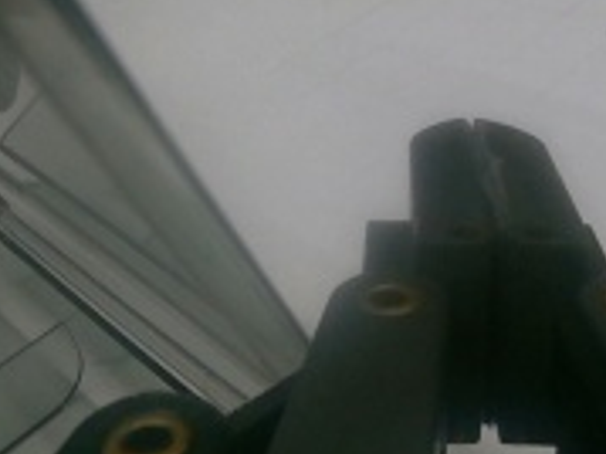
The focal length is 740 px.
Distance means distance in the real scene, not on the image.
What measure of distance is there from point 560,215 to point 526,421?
0.02 m

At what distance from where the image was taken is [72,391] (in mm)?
220

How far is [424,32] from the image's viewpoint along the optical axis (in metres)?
0.35

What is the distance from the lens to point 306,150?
289 mm

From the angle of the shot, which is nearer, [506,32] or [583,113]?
[583,113]

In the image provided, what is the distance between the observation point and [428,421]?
0.06 metres

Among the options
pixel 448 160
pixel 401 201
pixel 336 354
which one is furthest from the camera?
pixel 401 201

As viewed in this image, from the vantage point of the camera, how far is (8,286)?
0.26 m

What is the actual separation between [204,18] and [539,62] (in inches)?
7.43

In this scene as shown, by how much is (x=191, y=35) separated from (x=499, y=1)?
16.1cm

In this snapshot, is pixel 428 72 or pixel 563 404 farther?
pixel 428 72

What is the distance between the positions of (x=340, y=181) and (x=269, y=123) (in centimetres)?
5.5

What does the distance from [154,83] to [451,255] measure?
29.9 centimetres

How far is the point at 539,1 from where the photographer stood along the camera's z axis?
0.35m

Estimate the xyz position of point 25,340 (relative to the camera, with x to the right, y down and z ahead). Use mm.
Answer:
(-82, 34, 240)

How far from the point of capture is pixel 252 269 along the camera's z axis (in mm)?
243

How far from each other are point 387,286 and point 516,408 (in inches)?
0.78

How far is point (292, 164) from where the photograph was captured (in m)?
0.28

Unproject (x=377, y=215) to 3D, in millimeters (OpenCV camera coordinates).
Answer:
(26, -4, 251)

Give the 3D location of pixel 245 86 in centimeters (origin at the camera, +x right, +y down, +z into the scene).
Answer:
(-2.5, -6.4, 33.8)

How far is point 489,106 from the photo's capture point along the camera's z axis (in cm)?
28.7

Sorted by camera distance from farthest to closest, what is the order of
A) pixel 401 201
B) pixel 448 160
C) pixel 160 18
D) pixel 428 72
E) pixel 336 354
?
pixel 160 18
pixel 428 72
pixel 401 201
pixel 448 160
pixel 336 354

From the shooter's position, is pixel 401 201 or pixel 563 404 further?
pixel 401 201
